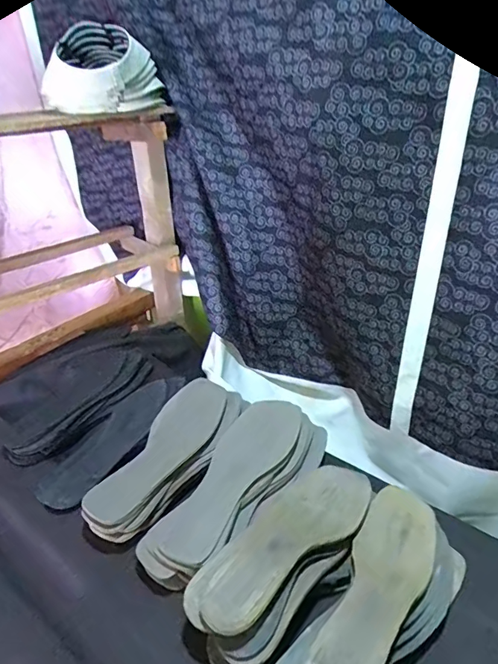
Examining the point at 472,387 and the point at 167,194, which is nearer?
the point at 472,387

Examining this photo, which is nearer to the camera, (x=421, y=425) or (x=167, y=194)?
(x=421, y=425)

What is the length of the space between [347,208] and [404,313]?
0.565 feet

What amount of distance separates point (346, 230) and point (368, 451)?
0.419m

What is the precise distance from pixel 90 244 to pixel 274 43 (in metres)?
0.560

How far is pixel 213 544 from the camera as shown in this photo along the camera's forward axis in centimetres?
45.9

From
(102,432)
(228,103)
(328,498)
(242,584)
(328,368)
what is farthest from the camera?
(328,368)

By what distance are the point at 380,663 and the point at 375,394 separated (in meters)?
0.419

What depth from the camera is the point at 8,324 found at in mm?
1187

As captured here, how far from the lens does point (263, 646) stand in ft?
1.251

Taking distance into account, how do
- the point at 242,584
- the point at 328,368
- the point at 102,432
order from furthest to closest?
1. the point at 328,368
2. the point at 102,432
3. the point at 242,584

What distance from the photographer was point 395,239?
2.018 ft

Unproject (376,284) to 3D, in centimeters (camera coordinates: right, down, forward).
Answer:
(18.8, -7.1, 65.0)

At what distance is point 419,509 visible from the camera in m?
0.496

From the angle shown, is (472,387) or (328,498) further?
(472,387)

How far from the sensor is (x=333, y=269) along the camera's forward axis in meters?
0.686

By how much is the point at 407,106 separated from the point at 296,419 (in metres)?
0.418

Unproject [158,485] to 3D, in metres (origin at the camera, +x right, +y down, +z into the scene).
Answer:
(-0.111, 0.187, 0.537)

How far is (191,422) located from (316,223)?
358 mm

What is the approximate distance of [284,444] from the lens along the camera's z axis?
0.555 m

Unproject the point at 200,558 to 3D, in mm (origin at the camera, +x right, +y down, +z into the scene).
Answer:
(-49, 229, 445)

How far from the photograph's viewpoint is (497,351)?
580 mm

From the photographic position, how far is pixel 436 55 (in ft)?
1.703
